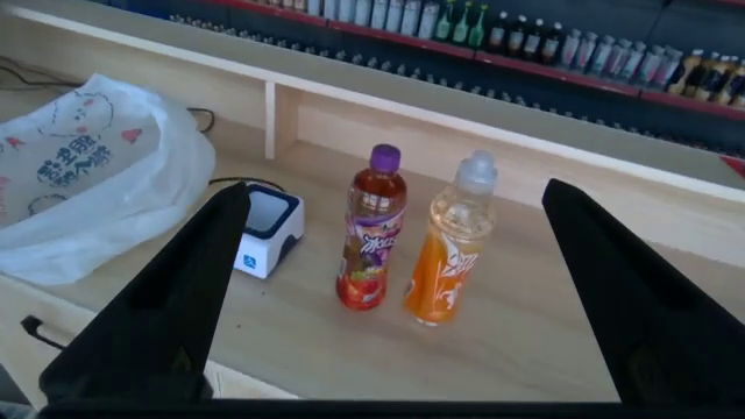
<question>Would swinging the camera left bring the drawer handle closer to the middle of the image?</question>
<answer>yes</answer>
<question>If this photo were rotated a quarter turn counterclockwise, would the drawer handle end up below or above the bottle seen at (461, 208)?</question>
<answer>below</answer>
